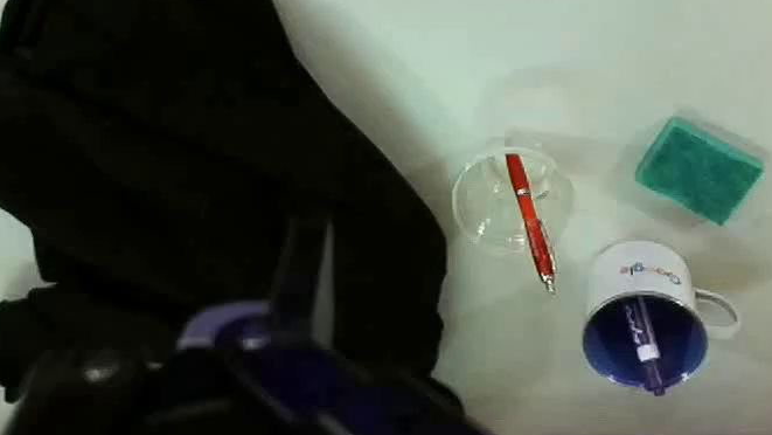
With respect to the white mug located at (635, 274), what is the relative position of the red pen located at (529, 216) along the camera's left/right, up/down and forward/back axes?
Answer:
3.5 inches to the left, 1.9 inches up and 0.5 inches back
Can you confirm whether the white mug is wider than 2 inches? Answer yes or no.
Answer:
Yes
